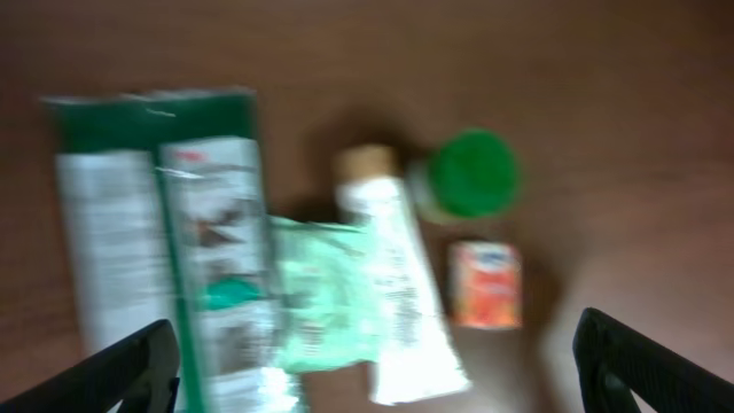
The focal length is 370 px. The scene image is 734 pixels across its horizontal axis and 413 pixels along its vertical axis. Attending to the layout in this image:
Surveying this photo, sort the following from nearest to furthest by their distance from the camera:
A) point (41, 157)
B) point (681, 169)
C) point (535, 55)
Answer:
1. point (41, 157)
2. point (535, 55)
3. point (681, 169)

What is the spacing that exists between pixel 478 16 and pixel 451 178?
23.8 centimetres

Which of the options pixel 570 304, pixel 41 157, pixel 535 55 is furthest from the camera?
pixel 535 55

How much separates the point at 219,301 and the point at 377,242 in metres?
0.129

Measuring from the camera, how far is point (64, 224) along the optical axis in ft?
0.913

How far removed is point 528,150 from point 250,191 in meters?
0.287

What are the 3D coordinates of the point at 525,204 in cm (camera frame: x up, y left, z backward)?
(0.3, -16.3, -38.7)

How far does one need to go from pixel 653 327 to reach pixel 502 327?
7.59 inches

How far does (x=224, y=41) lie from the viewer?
1.083ft

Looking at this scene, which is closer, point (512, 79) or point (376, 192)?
point (376, 192)

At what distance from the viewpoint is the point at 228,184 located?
299 millimetres

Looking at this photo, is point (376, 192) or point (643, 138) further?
point (643, 138)

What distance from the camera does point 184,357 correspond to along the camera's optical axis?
275 millimetres

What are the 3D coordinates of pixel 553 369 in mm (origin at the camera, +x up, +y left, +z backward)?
(-163, -184, -369)

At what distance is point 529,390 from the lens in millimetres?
359

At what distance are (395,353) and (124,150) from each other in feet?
0.876

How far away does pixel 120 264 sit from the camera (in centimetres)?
27.3

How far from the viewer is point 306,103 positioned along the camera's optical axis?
0.342 m

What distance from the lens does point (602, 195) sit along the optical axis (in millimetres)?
416

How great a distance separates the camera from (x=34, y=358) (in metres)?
0.262

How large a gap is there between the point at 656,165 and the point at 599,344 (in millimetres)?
473

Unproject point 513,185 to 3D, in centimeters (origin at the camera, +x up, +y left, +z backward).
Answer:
(1.7, -11.2, -28.8)
